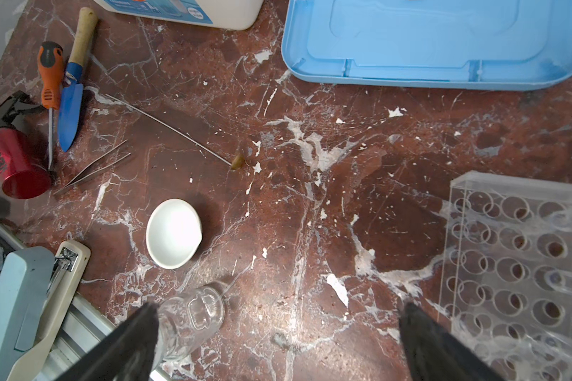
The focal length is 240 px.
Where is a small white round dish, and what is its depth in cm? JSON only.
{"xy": [173, 232], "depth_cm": 26.2}
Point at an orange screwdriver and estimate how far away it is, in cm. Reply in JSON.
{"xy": [50, 68], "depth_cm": 36.8}
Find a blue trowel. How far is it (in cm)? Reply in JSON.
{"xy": [69, 109], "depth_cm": 35.6}
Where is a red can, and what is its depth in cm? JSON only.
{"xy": [13, 161], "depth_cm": 32.3}
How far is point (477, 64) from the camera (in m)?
0.204
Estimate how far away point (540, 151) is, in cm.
18.6
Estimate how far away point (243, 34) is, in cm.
29.4
